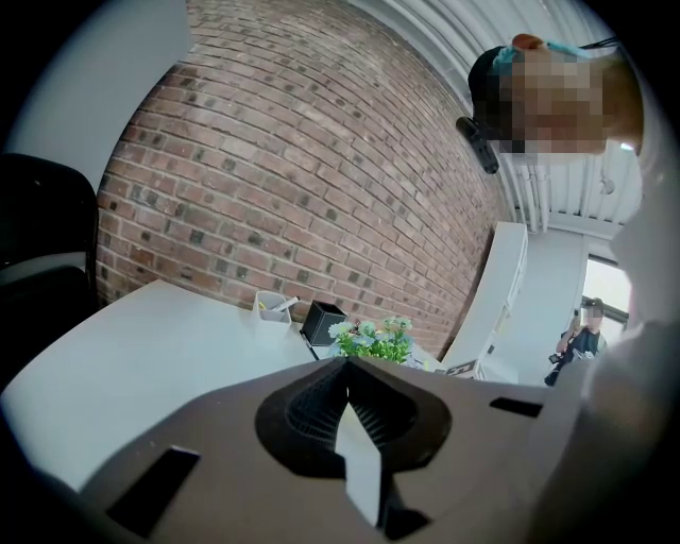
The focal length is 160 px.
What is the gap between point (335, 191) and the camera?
1.690 feet

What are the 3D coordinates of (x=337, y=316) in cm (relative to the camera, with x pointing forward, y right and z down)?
(46.5, -1.3, 12.8)

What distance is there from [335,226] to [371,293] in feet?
1.067

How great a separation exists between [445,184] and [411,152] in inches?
11.47

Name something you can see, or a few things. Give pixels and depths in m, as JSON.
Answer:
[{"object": "flowers", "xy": [372, 341], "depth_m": 0.279}, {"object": "small white holder", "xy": [274, 309], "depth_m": 0.438}, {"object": "black box", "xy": [321, 320], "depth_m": 0.441}]

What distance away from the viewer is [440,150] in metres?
0.661

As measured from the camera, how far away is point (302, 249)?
0.519 meters

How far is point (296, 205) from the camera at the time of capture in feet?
1.566

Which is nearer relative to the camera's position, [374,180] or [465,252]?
[374,180]

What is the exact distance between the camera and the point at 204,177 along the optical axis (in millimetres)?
340

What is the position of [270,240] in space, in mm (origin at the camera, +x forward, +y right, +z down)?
(471, -222, -101)

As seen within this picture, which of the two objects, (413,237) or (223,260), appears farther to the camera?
(413,237)

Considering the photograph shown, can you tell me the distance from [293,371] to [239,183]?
1.713 ft

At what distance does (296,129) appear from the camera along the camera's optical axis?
0.407 meters

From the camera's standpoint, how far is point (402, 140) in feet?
1.844

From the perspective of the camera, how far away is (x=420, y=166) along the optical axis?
63.1cm

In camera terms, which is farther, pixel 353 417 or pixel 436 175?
pixel 436 175

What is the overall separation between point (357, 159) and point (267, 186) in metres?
0.334
